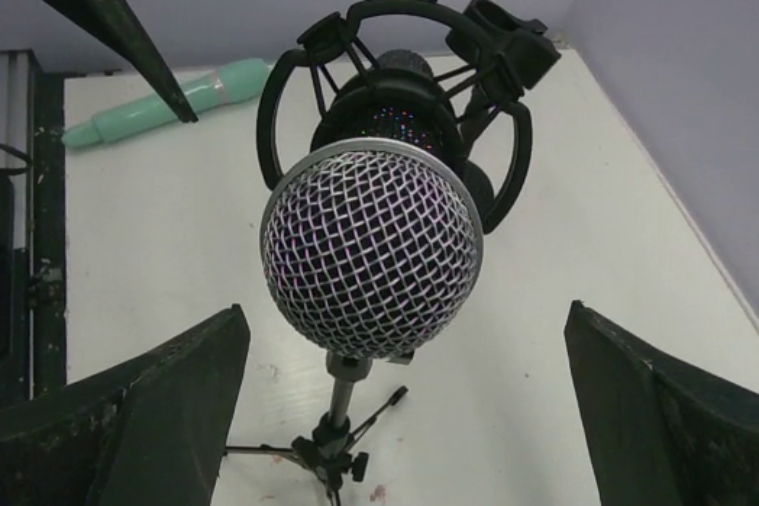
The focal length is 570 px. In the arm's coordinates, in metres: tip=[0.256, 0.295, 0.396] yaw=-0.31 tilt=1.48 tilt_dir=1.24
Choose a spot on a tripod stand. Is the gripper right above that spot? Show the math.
Tripod stand: pixel (325, 454)
Spot straight below the gripper: (406, 321)
Error right in the picture ≈ -0.010 m
Error up in the picture ≈ 0.036 m (measured in the arm's xy plane; from this camera angle, the point appears below the landing spot)
Picture right, in the arm's axes = (cos(yaw), sin(yaw)) = (cos(-0.31), sin(-0.31)) = (0.952, -0.305)
Picture up, in the arm's axes = (-sin(yaw), cos(yaw)) = (0.305, 0.952)
Move = error right · picture right + error up · picture up = -0.010 · (0.952, -0.305) + 0.036 · (0.305, 0.952) = (0.001, 0.037) m
Target = tip + move = (0.256, 0.295) + (0.001, 0.037) = (0.257, 0.332) m
Distance to move = √(0.001² + 0.037²) = 0.037 m
Lined up (within 0.02 m)? 0.037 ≥ 0.02, so no
